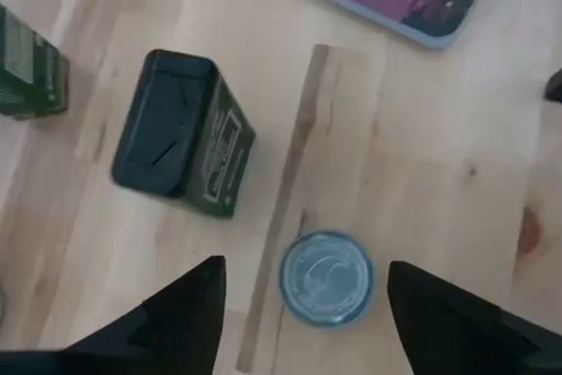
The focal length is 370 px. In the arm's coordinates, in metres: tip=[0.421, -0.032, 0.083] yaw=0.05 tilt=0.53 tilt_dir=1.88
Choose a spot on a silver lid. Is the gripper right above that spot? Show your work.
Silver lid: at (325, 278)
Where the gripper would land: (321, 271)
Gap right in the image ≈ 0.002 m
Gap up in the image ≈ -0.004 m
Image right, in the arm's axes = (cos(yaw), sin(yaw)) = (cos(0.05), sin(0.05)) = (0.999, 0.050)
Image up, in the arm's axes = (-sin(yaw), cos(yaw)) = (-0.050, 0.999)
Move = gap right · image right + gap up · image up = 0.002 · (0.999, 0.050) + (-0.004) · (-0.050, 0.999) = (0.002, -0.004) m
Target = tip + move = (0.421, -0.032) + (0.002, -0.004) = (0.423, -0.036) m
Distance to move = √(0.002² + (-0.004)²) = 0.004 m
Lined up (within 0.02 m)? 0.004 < 0.02, so yes
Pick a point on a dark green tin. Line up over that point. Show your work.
Dark green tin: at (184, 132)
Where the gripper would land: (321, 271)
Gap right in the image ≈ -0.047 m
Gap up in the image ≈ 0.050 m
Image right, in the arm's axes = (cos(yaw), sin(yaw)) = (cos(0.05), sin(0.05)) = (0.999, 0.050)
Image up, in the arm's axes = (-sin(yaw), cos(yaw)) = (-0.050, 0.999)
Move = gap right · image right + gap up · image up = -0.047 · (0.999, 0.050) + 0.050 · (-0.050, 0.999) = (-0.049, 0.048) m
Target = tip + move = (0.421, -0.032) + (-0.049, 0.048) = (0.372, 0.016) m
Distance to move = √((-0.049)² + 0.048²) = 0.069 m
Lined up already (within 0.02 m)? 0.069 ≥ 0.02, so no
